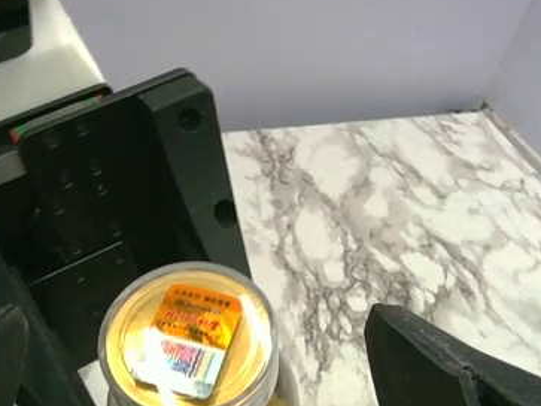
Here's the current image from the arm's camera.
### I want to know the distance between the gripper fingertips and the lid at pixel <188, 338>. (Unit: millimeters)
approx. 23 millimeters

